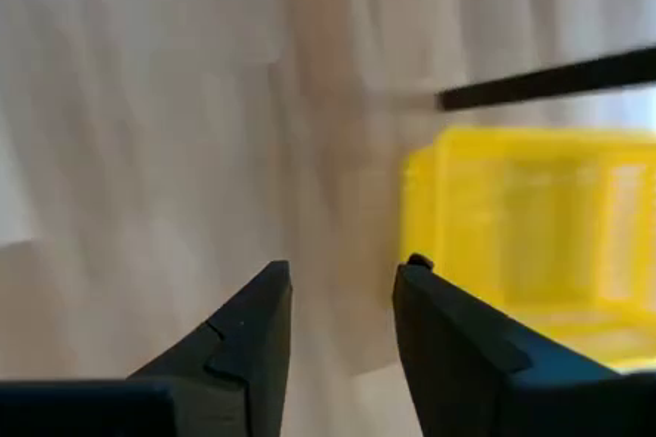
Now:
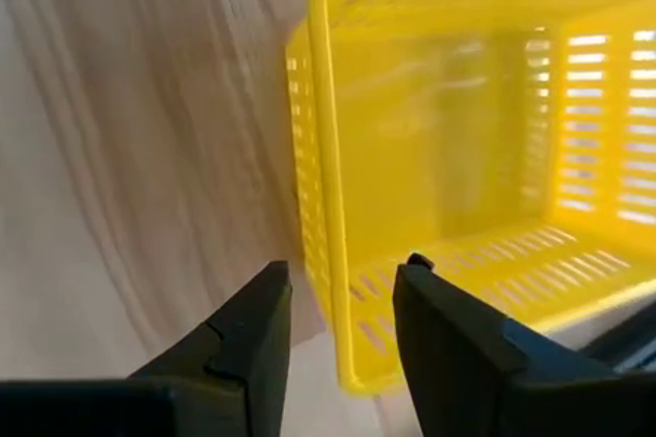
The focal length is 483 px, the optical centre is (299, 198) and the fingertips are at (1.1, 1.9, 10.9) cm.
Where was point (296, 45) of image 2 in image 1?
[418, 161]
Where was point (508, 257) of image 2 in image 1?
[555, 324]
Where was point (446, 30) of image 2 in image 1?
[523, 163]
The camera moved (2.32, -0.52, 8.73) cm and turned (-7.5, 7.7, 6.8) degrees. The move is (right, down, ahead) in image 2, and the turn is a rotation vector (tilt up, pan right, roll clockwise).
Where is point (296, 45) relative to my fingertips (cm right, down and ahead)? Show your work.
Same point in image 1: (418, 161)
Lens distortion: small
With the camera's turn undone = (418, 161) rotated by (7.5, -7.7, -6.8) degrees = (344, 88)
Shift in x = 344 − 296 = 48 px
Pixels from centre = 344 − 299 = 45 px
Depth = (focal length × move right − pixels from centre × move ahead) / shift = (483 × 2.32 − 45 × 8.73) / 48 = (1120.56 − 392.85) / 48 = 727.71 / 48 = 15.2 cm
Right of the camera = (x − centre x) × depth / focal length = (296 − 299) × 15.2 / 483 = -0.1 cm
Down from the camera = (y − centre y) × depth / focal length = (45 − 198) × 15.2 / 483 = -4.8 cm
From the fingertips = (right, down, depth) − fingertips = (-0.1, -4.8, 15.2) − (1.1, 1.9, 10.9) = (-1.2, -6.7, 4.3) cm
Between the fingers? no
